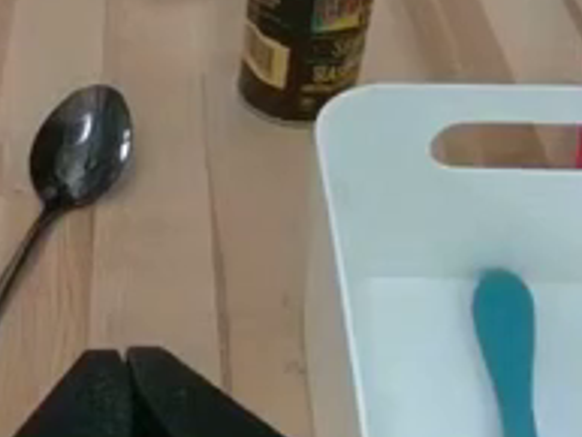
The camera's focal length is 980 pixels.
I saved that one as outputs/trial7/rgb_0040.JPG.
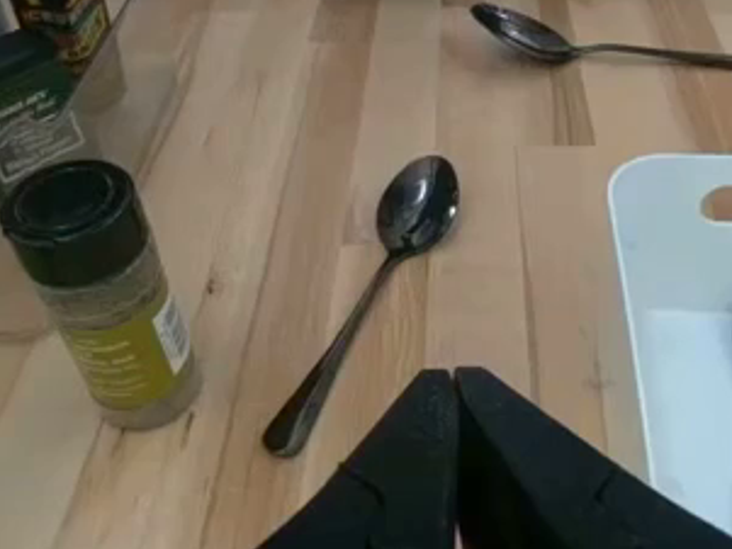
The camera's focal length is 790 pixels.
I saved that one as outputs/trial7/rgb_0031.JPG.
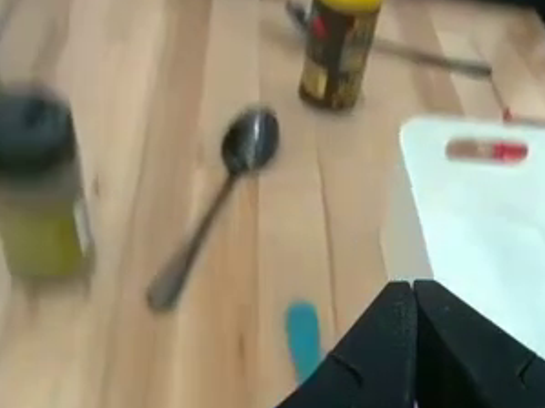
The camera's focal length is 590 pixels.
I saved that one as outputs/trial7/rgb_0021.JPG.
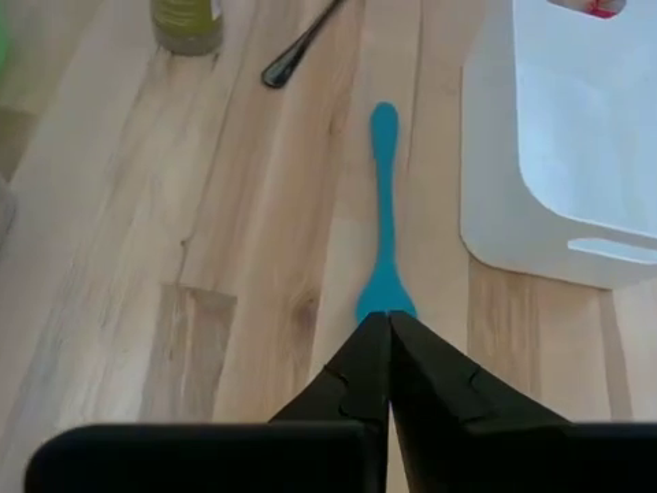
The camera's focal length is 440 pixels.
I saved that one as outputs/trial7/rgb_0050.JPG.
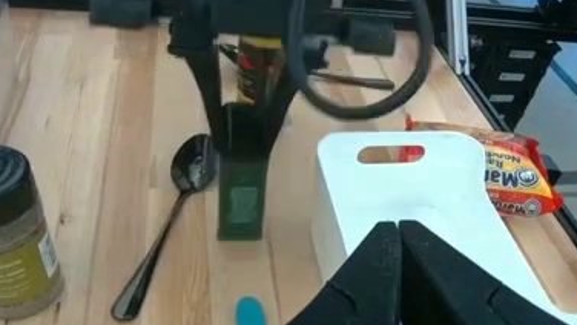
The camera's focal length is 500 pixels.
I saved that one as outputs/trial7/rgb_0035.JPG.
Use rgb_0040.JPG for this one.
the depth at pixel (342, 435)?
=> About 0.277m.
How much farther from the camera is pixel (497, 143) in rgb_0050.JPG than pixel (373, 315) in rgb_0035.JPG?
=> 0.166m.
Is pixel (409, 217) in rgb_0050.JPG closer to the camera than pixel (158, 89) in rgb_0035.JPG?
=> Yes.
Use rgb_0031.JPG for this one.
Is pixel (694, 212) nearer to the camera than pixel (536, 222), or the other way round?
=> Pixel (694, 212).
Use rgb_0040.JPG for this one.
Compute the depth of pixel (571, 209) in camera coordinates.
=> About 0.348m.
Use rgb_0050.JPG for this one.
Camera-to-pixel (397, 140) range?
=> About 0.299m.
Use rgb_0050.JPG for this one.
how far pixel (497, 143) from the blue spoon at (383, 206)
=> About 0.077m.
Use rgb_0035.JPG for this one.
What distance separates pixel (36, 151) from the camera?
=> About 0.442m.
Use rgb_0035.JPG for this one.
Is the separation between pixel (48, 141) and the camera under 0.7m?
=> Yes.
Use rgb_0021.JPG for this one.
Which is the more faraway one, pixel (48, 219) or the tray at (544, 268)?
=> The tray at (544, 268).
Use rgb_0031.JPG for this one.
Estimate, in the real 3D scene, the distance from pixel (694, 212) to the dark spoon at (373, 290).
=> About 0.142m.
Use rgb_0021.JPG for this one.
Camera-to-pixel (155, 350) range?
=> About 0.325m.
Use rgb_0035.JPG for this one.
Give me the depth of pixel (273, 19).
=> About 0.257m.
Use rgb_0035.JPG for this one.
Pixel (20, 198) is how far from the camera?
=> About 0.281m.
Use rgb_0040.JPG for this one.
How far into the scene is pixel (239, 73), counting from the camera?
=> About 0.428m.
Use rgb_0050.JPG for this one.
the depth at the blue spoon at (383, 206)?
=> About 0.275m.
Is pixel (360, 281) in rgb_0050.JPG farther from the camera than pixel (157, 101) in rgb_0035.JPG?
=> No.
